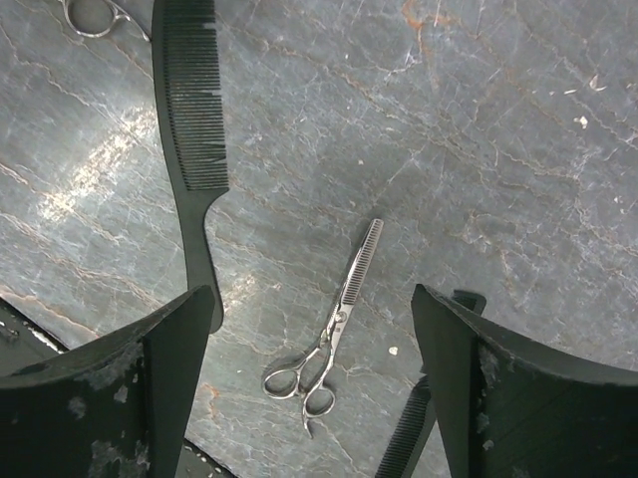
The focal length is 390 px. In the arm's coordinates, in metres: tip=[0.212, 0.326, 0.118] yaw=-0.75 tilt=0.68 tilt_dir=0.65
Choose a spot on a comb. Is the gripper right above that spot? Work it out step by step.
Comb: at (184, 34)
Going straight down, the gripper lands at: (291, 240)
Gap right in the image ≈ -0.057 m
Gap up in the image ≈ 0.119 m
Image right, in the arm's axes = (cos(yaw), sin(yaw)) = (cos(-0.75), sin(-0.75)) = (0.732, -0.682)
Image up, in the arm's axes = (-sin(yaw), cos(yaw)) = (0.682, 0.732)
Move = gap right × image right + gap up × image up = -0.057 × (0.732, -0.682) + 0.119 × (0.682, 0.732) = (0.039, 0.126) m
New position = tip + move = (0.212, 0.326) + (0.039, 0.126) = (0.251, 0.452) m
Length of the move = √(0.039² + 0.126²) = 0.132 m
Lined up (within 0.02 m)? 0.132 ≥ 0.02, so no
